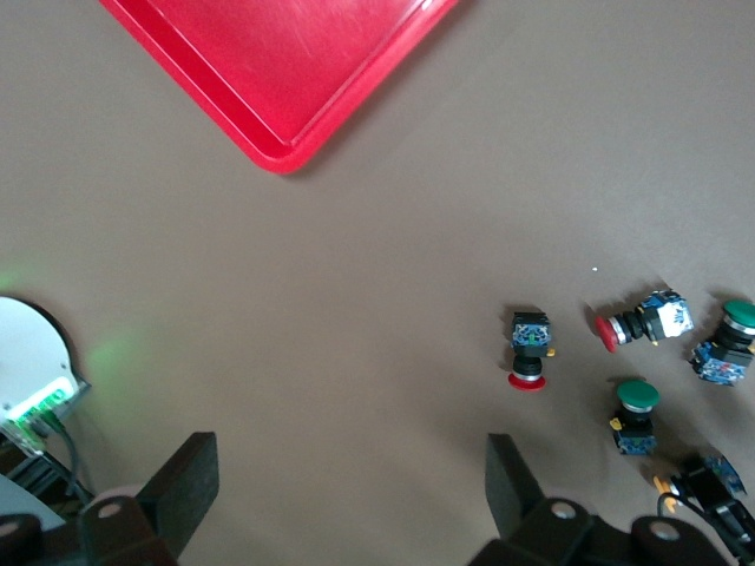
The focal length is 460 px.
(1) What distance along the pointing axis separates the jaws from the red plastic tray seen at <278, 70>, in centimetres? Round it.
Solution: Approx. 28 centimetres.
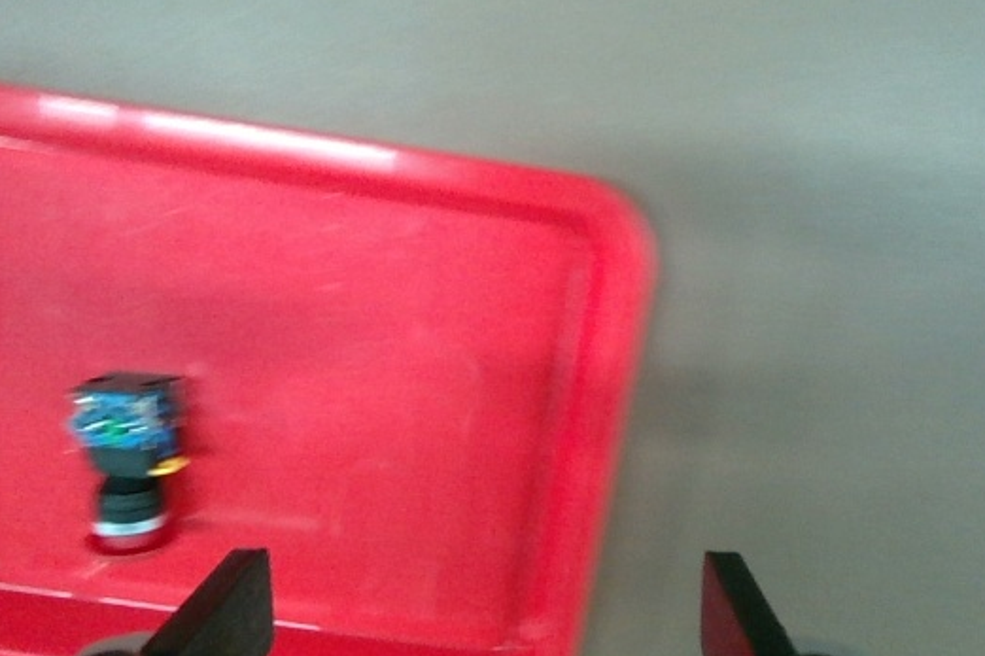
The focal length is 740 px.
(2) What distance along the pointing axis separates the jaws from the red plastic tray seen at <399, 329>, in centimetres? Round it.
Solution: Approx. 16 centimetres.
